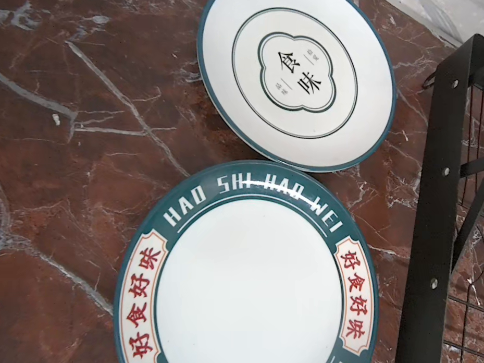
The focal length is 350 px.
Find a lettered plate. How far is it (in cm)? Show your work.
Pixel: (246, 305)
Edge pixels: (114, 312), (376, 312)
Size in pixels = 376 − 114 = 262 px
Physical size ≈ 19.7 cm
Depth = focal length × physical size ÷ size in pixels = 350 × 19.7 ÷ 262 = 26.3 cm
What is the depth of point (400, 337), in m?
0.29
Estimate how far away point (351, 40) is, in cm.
37.5
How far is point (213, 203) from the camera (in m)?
0.27
